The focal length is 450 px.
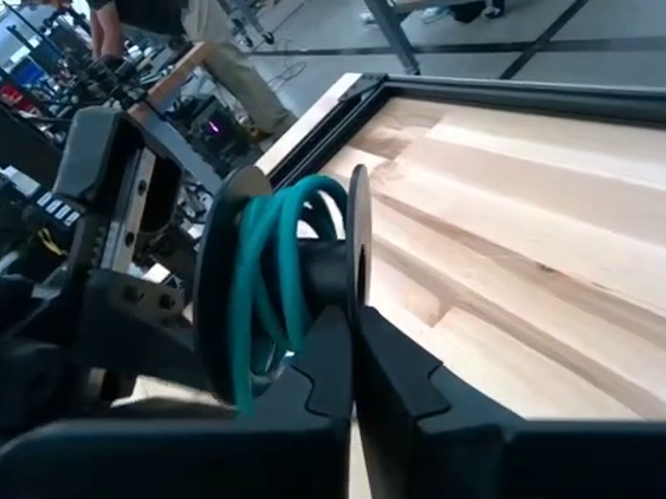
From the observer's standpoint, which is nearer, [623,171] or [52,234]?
[623,171]

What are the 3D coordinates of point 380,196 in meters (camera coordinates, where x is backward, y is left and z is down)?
(-0.506, -0.053, -0.060)

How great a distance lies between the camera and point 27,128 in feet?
1.338

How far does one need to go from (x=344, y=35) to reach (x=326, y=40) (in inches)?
9.52

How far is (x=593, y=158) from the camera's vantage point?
371mm

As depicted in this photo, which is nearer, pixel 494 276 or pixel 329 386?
pixel 329 386

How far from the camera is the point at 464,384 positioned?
2.69 inches

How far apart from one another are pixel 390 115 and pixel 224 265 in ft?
1.769

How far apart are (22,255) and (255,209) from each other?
2501mm

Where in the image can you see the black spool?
(347,270)

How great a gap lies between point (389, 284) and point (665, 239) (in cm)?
20.3

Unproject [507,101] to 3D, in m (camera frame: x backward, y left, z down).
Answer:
(-0.471, -0.179, -0.153)

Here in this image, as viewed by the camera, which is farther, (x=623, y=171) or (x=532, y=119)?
(x=532, y=119)

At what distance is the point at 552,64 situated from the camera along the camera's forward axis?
181.8cm

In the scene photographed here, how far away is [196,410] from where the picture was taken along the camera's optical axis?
13.1cm

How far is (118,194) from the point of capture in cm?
16.1

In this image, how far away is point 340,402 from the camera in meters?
0.062

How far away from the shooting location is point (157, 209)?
186mm
